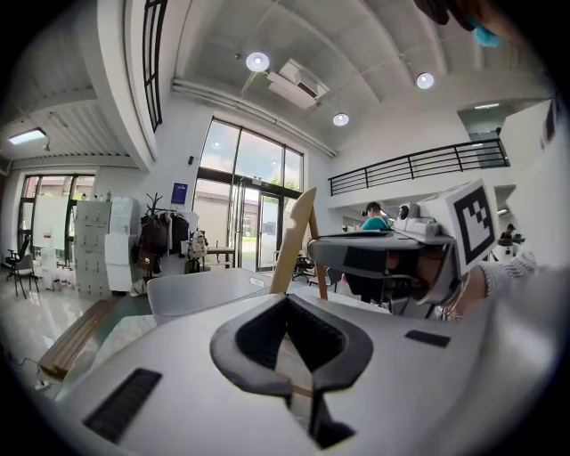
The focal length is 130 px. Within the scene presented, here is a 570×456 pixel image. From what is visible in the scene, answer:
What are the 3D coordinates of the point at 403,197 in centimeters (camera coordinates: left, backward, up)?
(-377.0, -332.7, 94.2)

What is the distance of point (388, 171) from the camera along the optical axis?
3.638m

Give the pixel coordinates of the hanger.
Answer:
(297, 233)

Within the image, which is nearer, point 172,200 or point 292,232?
point 292,232

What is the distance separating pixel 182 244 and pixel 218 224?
42.89 inches

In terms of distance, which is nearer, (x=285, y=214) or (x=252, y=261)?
(x=252, y=261)

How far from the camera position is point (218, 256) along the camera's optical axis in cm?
305.9

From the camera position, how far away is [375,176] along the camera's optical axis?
159.56 inches

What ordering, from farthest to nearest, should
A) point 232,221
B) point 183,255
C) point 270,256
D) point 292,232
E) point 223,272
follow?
point 270,256 > point 232,221 > point 183,255 > point 223,272 > point 292,232

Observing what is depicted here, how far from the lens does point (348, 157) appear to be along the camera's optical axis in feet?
15.918

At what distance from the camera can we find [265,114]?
342.5cm

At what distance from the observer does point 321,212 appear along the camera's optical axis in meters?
5.164

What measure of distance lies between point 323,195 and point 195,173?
454.8 centimetres

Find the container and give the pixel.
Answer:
(201, 291)

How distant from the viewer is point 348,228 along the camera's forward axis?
6272mm

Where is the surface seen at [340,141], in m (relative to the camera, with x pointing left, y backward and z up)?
(-2.522, -5.056, 3.785)

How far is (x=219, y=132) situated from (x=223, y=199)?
2.074 meters

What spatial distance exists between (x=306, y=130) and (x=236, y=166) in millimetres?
3266

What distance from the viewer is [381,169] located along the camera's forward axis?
12.594ft
